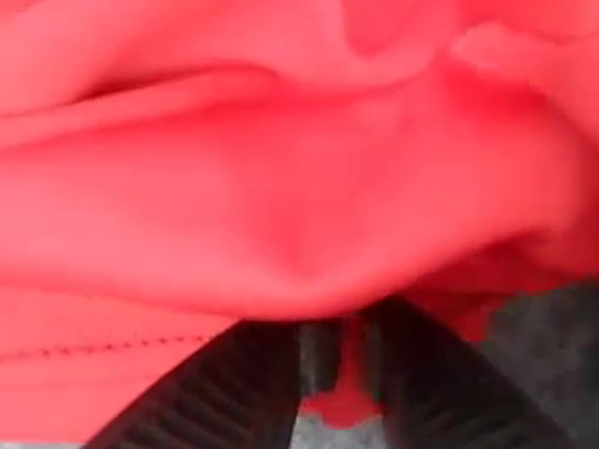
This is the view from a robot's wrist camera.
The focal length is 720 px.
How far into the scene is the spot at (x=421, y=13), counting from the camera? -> Depth: 11.2cm.
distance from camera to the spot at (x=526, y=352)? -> I'd estimate 12.8cm.
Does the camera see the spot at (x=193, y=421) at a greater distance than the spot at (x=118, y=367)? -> No
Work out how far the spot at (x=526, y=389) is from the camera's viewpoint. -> Around 13.0cm.
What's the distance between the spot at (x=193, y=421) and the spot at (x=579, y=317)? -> About 7.1cm.
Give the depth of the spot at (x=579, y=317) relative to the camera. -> Somewhere near 12.7cm.
